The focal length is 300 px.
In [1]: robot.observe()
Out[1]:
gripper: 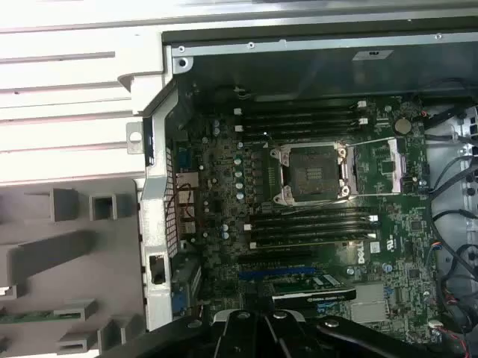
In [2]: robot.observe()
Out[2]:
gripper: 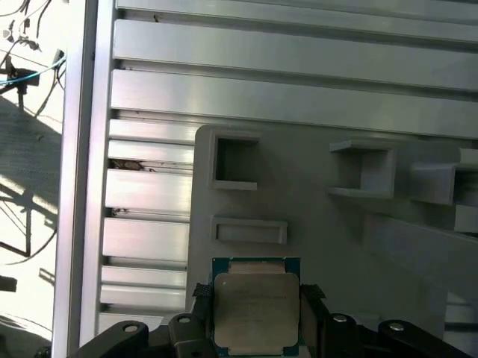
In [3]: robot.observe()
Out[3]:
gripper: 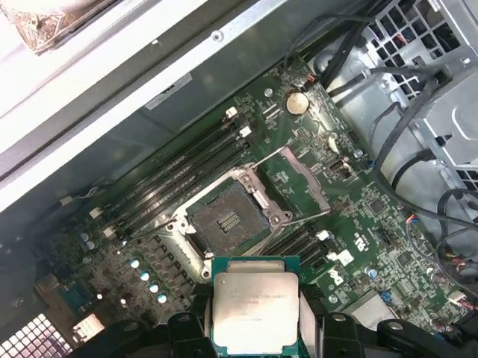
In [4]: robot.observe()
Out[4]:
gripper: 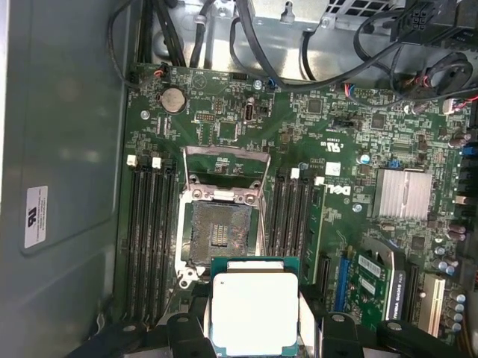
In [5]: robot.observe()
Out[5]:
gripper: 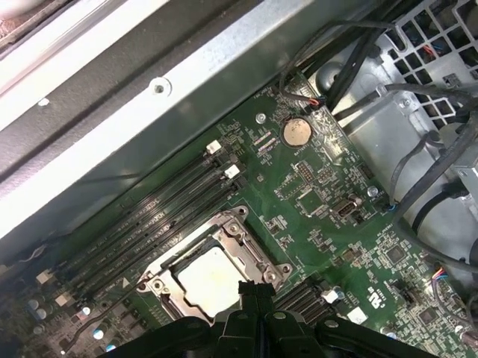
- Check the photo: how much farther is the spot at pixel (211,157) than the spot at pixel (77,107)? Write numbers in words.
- fifteen centimetres
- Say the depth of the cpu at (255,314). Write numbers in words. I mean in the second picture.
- fourteen centimetres
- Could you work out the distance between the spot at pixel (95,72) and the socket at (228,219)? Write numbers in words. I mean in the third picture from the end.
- twenty centimetres
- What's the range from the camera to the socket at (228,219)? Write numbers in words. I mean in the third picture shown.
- twenty-eight centimetres
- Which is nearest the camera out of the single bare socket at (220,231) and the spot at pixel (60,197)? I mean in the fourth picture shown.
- the spot at pixel (60,197)
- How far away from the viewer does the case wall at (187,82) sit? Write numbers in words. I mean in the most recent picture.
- seven centimetres
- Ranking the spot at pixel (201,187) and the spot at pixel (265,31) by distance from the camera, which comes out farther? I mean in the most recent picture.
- the spot at pixel (201,187)
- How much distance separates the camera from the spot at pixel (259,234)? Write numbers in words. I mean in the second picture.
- twenty-two centimetres
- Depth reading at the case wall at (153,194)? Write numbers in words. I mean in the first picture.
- twenty-one centimetres
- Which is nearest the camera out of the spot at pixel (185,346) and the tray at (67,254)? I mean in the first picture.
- the spot at pixel (185,346)
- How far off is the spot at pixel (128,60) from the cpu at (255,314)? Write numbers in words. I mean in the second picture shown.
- twenty-one centimetres
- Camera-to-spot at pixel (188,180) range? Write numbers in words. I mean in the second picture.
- twenty-four centimetres
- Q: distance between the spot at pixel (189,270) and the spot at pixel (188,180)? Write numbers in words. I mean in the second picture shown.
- seven centimetres
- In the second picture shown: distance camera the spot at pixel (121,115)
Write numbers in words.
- twenty-four centimetres
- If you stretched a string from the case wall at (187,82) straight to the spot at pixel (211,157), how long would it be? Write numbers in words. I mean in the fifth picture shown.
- fifteen centimetres
